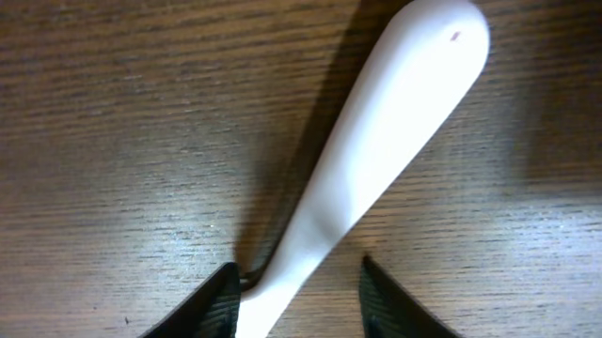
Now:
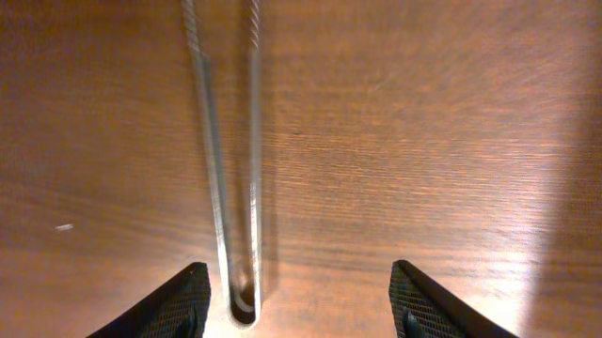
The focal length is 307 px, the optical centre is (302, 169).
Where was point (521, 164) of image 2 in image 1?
out of view
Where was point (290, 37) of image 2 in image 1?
out of view
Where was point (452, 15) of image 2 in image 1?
out of view
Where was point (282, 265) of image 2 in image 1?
out of view
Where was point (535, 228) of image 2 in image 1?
out of view
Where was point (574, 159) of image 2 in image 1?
out of view
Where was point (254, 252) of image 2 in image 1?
out of view
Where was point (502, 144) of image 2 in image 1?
out of view
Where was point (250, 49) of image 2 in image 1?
out of view
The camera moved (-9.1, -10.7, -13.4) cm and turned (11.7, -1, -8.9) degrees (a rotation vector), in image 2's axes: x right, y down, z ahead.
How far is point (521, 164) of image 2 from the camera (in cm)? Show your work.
In image 1: out of view, so can't triangulate
Estimated depth ~ 17.7 cm
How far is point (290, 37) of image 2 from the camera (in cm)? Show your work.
In image 1: out of view, so can't triangulate
Estimated depth ~ 17.9 cm
